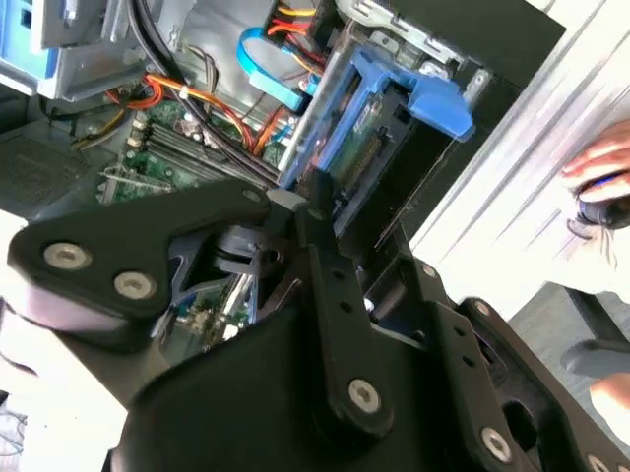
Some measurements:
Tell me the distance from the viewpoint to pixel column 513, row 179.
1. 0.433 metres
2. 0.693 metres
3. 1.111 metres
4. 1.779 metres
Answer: 1.
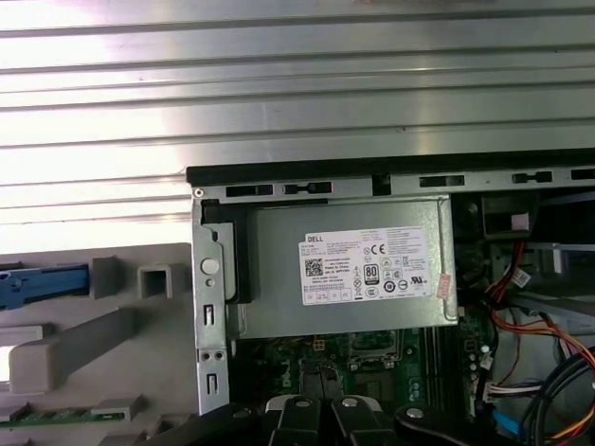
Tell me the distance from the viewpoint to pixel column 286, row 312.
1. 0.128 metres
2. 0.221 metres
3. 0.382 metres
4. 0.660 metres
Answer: 2.
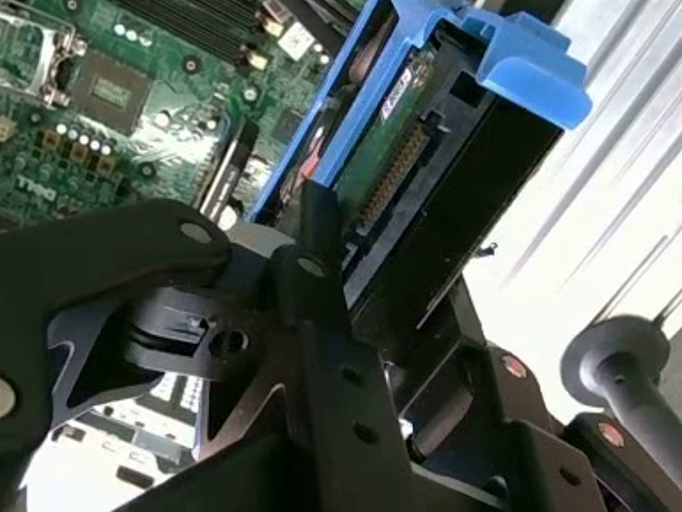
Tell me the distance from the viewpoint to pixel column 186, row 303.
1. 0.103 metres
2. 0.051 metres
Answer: 1.
